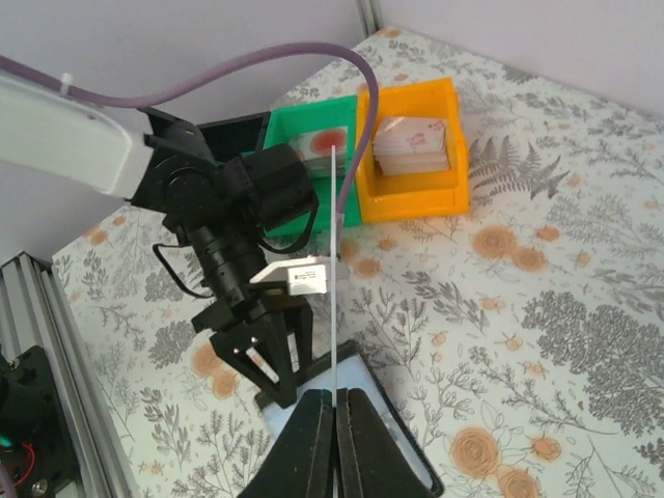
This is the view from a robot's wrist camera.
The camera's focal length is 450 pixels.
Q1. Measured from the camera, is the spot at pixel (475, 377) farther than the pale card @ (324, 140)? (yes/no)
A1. No.

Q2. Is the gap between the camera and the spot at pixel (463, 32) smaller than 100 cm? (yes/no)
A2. Yes.

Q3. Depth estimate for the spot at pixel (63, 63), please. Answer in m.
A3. Approx. 0.596 m.

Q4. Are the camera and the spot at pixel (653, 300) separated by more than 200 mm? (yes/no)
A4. Yes.

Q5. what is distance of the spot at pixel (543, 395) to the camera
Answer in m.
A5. Approx. 0.382 m.

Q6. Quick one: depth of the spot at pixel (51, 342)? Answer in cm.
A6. Approx. 57.1 cm.

